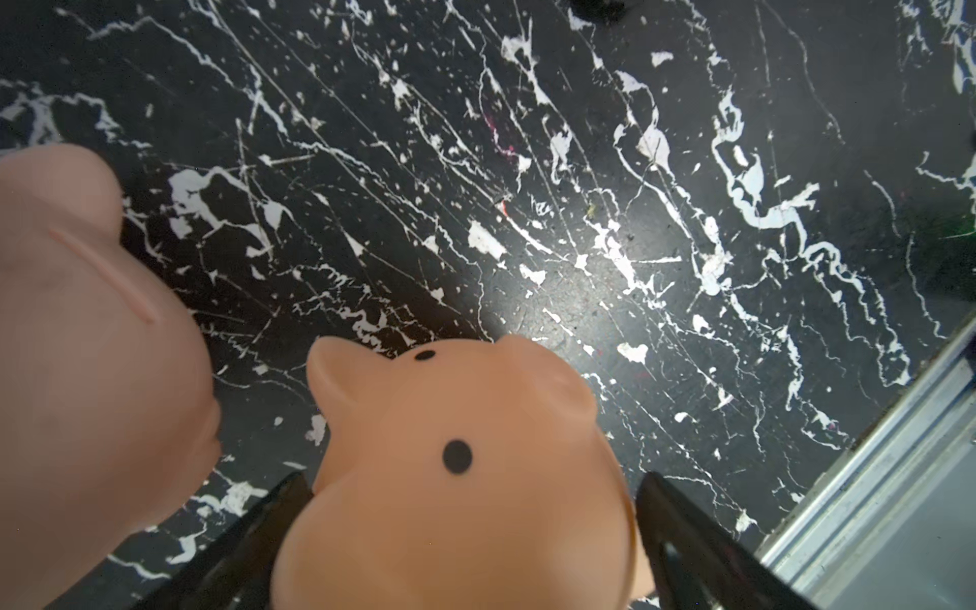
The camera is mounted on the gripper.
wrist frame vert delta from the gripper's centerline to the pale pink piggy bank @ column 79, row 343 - Up 4 cm
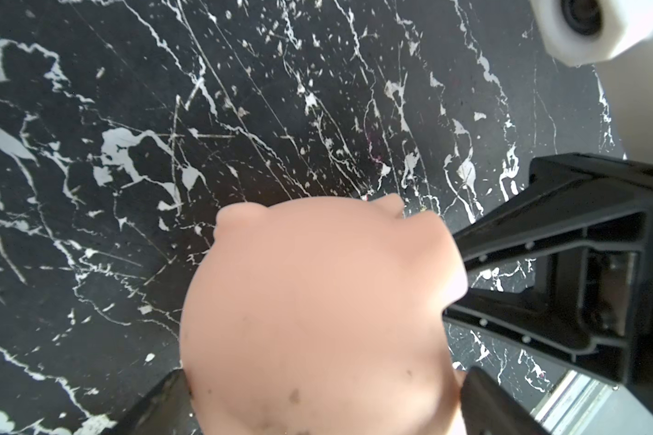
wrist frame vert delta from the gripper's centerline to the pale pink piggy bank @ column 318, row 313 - Up 3 cm
